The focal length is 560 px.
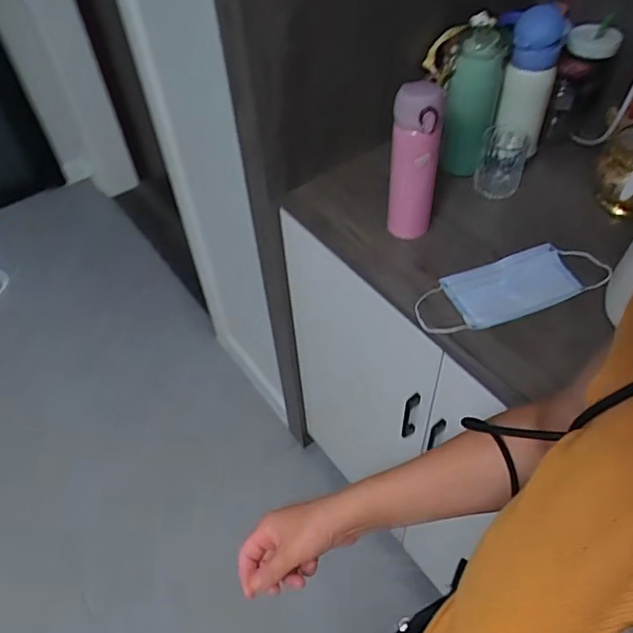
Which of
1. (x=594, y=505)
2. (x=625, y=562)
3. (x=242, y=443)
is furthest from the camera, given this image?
(x=242, y=443)

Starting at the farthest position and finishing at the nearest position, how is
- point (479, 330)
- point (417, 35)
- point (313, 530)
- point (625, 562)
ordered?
point (417, 35), point (479, 330), point (313, 530), point (625, 562)

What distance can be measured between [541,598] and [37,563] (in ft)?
6.21

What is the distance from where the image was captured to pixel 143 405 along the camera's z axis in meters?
1.81

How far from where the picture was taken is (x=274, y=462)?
5.506 feet

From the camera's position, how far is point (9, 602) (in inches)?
68.27

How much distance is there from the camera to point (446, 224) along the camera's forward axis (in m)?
0.82

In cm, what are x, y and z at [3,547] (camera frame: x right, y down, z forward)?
(-98.0, 72.3, 174.9)

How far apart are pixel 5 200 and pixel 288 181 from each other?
173.5 cm

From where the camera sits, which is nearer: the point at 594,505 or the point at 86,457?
the point at 594,505

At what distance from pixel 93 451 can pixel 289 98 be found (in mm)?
1329

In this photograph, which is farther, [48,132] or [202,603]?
[48,132]

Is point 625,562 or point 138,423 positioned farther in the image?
point 138,423

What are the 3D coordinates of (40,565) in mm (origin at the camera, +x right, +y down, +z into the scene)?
(-865, 780, 1754)

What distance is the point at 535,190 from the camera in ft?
2.87

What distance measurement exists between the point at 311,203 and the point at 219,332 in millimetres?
962

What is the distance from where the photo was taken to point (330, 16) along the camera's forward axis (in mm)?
793

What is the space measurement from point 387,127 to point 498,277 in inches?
19.70

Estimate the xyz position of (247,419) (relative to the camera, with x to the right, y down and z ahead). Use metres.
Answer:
(-0.211, 0.317, 1.718)

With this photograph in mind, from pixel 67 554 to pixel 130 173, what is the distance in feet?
4.85

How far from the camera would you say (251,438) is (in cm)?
172.7

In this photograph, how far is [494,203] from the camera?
2.837 feet

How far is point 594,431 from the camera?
292 mm
